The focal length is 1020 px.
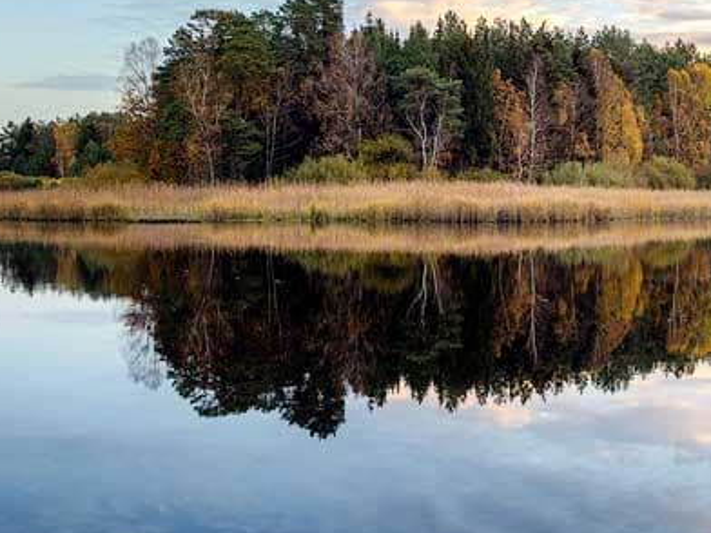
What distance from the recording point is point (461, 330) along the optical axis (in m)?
15.5

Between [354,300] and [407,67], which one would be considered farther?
[407,67]

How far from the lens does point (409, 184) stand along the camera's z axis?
1903 inches

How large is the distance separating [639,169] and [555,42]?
14230 millimetres

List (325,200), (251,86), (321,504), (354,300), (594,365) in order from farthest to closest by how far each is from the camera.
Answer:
(251,86) → (325,200) → (354,300) → (594,365) → (321,504)

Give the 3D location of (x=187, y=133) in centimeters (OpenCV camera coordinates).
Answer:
(-1071, -872, 6787)

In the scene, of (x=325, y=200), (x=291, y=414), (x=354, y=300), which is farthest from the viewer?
(x=325, y=200)

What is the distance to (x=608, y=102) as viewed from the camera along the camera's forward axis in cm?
7296

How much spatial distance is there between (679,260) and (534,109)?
4044 cm

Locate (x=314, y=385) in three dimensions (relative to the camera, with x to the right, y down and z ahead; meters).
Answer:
(-0.44, 1.33, 11.74)

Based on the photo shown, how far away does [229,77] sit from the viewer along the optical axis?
69333mm

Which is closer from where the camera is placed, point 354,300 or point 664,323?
point 664,323

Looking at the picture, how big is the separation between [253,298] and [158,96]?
172ft

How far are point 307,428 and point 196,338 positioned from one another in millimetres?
6037

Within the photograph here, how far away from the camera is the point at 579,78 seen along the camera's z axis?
7538 centimetres

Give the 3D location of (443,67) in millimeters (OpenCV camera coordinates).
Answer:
(6665, -15056, 76238)

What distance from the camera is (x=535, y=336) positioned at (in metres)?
15.0

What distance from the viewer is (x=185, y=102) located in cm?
6653

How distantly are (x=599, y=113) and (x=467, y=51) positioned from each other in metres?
11.0

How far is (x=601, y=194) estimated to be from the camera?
48092 millimetres

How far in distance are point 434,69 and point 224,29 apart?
14.7 meters

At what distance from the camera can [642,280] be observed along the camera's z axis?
883 inches

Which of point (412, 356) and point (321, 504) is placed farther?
point (412, 356)
